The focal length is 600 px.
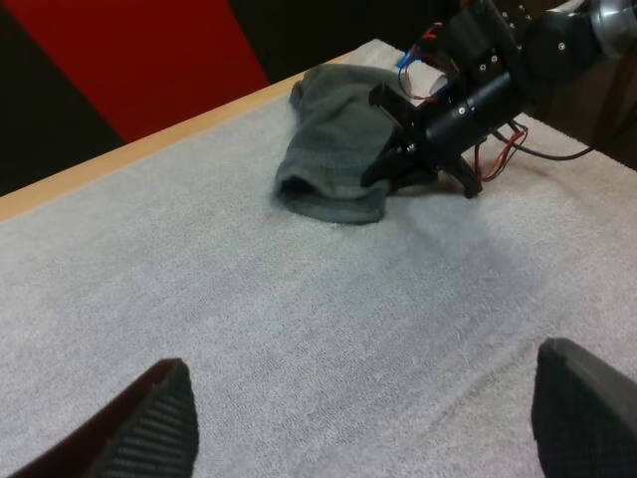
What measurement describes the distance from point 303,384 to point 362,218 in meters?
0.18

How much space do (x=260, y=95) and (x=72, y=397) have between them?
1.259 ft

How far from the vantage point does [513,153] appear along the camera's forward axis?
645mm

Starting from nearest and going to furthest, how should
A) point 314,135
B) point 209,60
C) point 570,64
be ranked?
point 570,64
point 314,135
point 209,60

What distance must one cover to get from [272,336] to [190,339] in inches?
2.59

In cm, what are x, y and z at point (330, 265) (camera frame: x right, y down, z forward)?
(0.1, 1.4, 54.6)

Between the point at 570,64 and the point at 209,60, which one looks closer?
the point at 570,64

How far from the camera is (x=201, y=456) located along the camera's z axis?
0.44m

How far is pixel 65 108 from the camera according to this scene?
3.119 feet

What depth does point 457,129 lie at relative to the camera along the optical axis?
1.725ft

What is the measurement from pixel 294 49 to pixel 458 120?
2.223 ft

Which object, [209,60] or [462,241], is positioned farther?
[209,60]

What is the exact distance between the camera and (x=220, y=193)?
1.947 ft

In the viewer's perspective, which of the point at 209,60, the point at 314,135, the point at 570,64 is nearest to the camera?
the point at 570,64

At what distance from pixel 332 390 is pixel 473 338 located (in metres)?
0.13

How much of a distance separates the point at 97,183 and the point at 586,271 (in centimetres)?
46.8

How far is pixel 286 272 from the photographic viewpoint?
0.54m

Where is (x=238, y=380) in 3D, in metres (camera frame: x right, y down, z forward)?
(-0.072, 0.102, 0.473)

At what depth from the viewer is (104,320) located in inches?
19.73

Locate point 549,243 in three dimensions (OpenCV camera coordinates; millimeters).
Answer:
(206, -6, 572)

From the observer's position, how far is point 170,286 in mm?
524

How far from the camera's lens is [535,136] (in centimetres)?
66.1

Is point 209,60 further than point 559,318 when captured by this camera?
Yes
